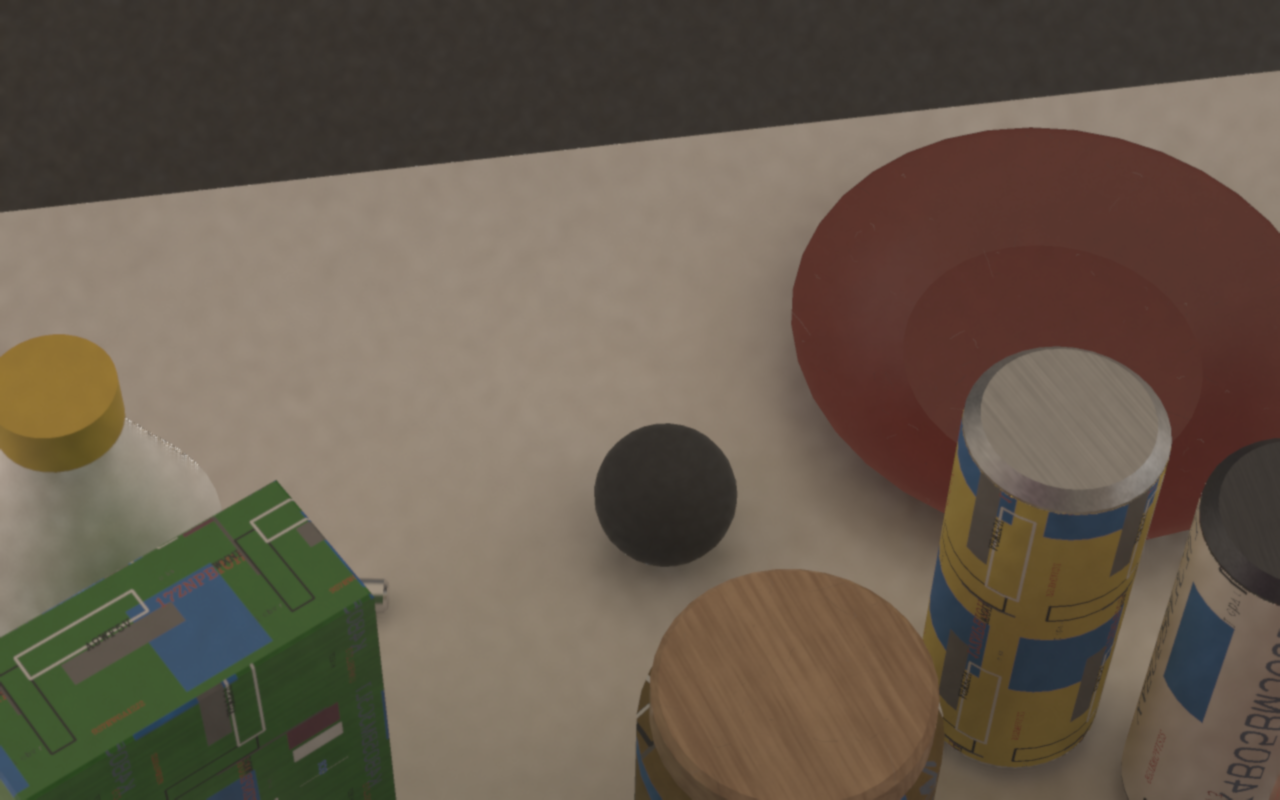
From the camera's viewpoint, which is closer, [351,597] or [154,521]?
[351,597]

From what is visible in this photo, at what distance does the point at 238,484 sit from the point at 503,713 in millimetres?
117

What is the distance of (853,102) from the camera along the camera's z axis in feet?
4.76

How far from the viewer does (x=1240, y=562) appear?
2.182 feet

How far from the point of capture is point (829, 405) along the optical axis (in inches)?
32.83

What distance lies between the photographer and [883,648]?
27.30 inches

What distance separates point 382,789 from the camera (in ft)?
2.17

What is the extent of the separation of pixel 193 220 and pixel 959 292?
254mm

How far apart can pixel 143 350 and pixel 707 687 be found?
0.27 meters

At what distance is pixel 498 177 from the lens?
0.92m

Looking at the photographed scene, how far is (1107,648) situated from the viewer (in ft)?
2.44

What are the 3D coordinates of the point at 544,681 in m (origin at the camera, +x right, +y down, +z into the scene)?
(-0.028, 0.082, 0.797)

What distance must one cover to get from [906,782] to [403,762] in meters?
0.17

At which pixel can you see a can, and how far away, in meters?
(1041, 549), 0.691 meters

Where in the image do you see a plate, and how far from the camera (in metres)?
[1037,274], 0.891 metres

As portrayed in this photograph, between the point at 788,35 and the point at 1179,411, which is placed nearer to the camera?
the point at 1179,411

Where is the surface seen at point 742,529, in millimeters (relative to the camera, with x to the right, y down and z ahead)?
(31, 40, 831)

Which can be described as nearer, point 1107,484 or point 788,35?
point 1107,484

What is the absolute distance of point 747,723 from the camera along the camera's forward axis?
679mm
